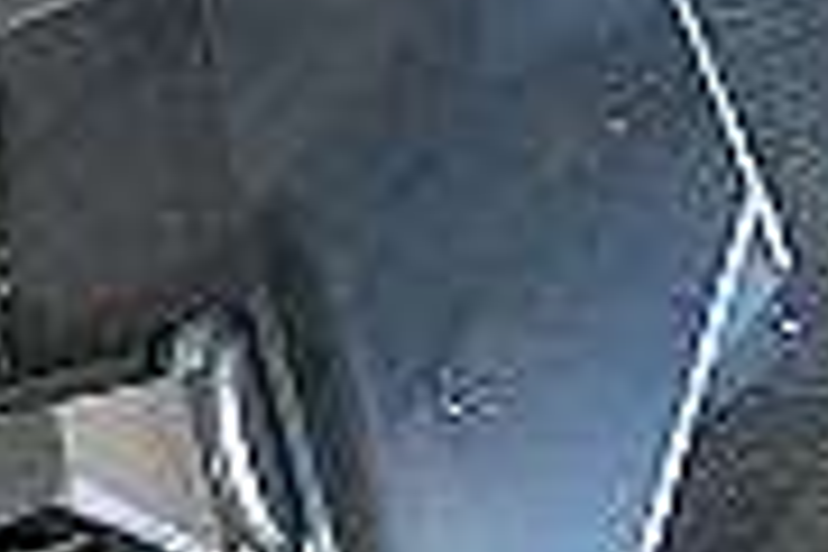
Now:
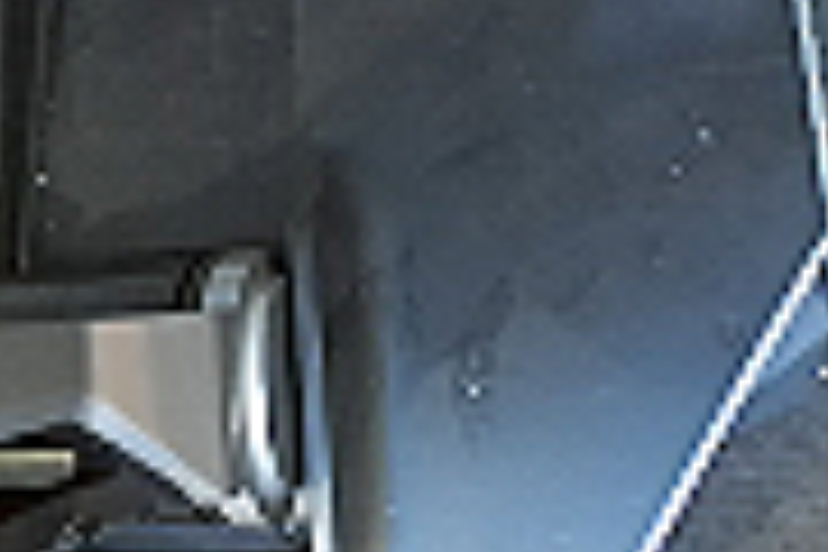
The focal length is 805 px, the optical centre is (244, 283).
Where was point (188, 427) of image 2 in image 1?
[174, 493]
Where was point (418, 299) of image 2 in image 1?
[382, 330]
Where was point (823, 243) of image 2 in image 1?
[749, 202]
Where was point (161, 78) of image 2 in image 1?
[104, 167]
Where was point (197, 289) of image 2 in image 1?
[163, 361]
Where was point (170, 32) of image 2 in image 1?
[106, 123]
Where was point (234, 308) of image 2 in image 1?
[200, 370]
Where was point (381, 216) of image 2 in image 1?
[332, 257]
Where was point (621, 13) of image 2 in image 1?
[516, 29]
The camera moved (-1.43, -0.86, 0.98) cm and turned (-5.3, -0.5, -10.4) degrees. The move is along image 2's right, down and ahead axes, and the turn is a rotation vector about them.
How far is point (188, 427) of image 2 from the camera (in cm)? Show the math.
In image 1: (174, 493)
Lens distortion: small
Without the rotation = (174, 493) rotated by (5.3, 0.5, 10.4) degrees = (153, 400)
Shift in x = 153 - 188 = -35 px
Pixels from centre = 153 - 244 = -91 px
Depth = (focal length × move right - pixels from centre × move ahead) / shift = (805 × (-1.43) - (-91) × 0.98) / (-35) = (-1151.15 - (-89.18)) / (-35) = -1061.97 / (-35) = 30.3 cm
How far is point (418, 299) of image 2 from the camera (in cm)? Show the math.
In image 1: (382, 330)
Lens distortion: small
Without the rotation = (382, 330) rotated by (5.3, 0.5, 10.4) degrees = (385, 281)
Shift in x = 385 - 418 = -33 px
Pixels from centre = 385 - 244 = 141 px
Depth = (focal length × move right - pixels from centre × move ahead) / shift = (805 × (-1.43) - 141 × 0.98) / (-33) = (-1151.15 - 138.18) / (-33) = -1289.33 / (-33) = 39.1 cm
